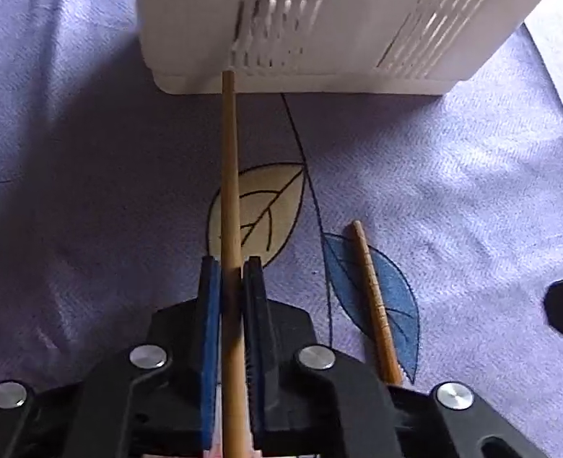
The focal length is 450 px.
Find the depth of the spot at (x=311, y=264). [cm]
15.5

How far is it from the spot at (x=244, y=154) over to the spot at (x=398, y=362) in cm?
9.4

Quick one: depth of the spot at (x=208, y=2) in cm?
11.0

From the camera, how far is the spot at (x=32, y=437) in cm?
6.3

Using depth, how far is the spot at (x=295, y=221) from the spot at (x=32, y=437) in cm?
11.2

